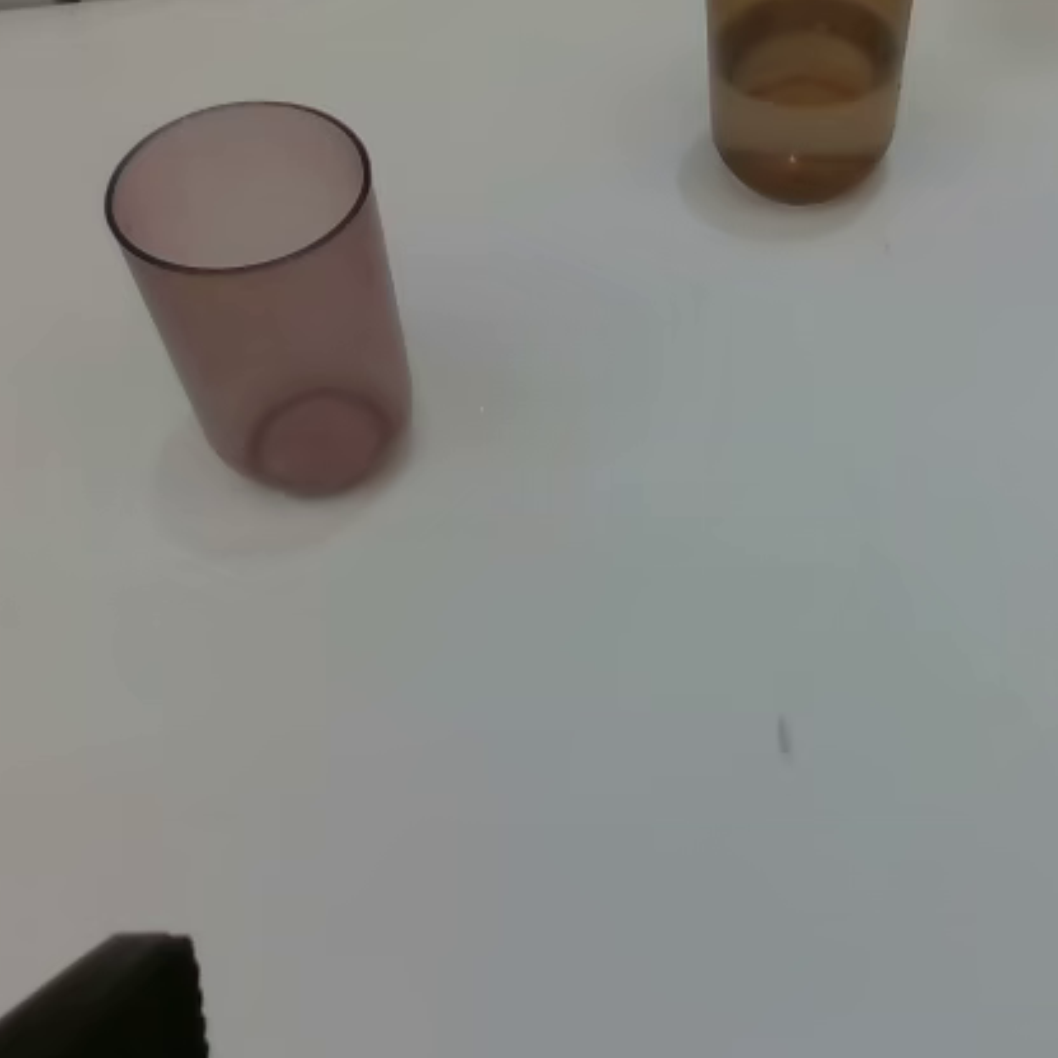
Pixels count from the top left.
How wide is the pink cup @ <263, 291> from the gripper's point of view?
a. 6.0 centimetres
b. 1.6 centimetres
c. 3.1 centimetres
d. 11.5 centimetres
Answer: a
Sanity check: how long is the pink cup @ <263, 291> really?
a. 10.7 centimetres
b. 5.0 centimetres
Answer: a
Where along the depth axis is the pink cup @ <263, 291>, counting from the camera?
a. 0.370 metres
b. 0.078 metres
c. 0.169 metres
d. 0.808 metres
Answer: a
